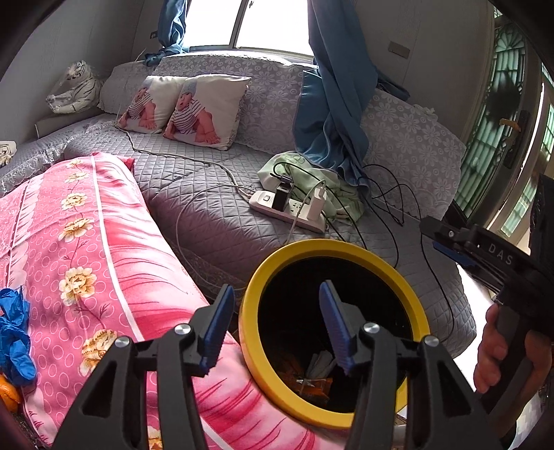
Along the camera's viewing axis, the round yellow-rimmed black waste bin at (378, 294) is 13 in out.
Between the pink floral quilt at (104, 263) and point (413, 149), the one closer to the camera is the pink floral quilt at (104, 263).
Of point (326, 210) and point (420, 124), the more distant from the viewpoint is point (420, 124).
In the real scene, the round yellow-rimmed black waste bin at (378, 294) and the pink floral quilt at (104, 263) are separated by 16 in, point to point.
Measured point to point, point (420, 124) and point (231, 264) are 38 in apart.
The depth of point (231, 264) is 19 in.
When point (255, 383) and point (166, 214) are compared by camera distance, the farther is point (166, 214).
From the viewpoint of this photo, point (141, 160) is 24 in away.
